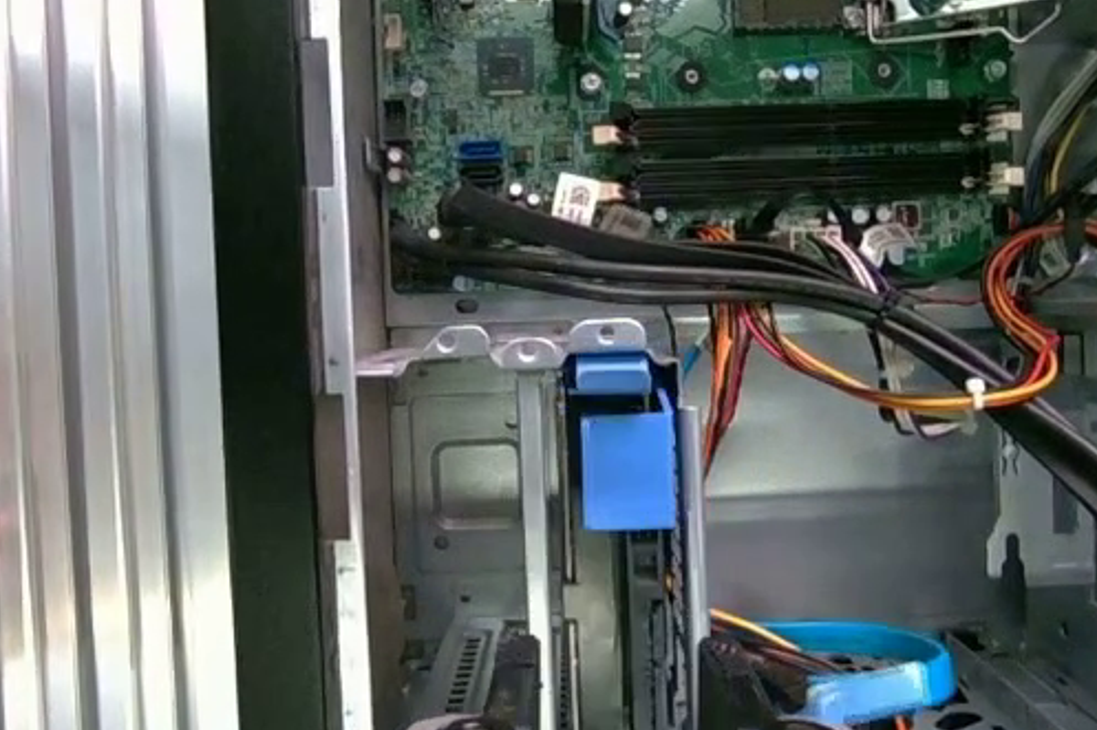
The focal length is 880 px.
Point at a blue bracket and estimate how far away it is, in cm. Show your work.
Location: (625, 448)
Opposite edges: (619, 354), (634, 530)
Size in the image = sqrt((634 - 619)^2 + (530 - 354)^2) = 177 px
Actual size ≈ 4.0 cm
Distance from the camera = focal length * actual size / size in the image = 880 * 4.0 / 177 = 19.9 cm
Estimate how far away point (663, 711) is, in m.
0.20
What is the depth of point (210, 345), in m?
0.36
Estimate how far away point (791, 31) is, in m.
0.34
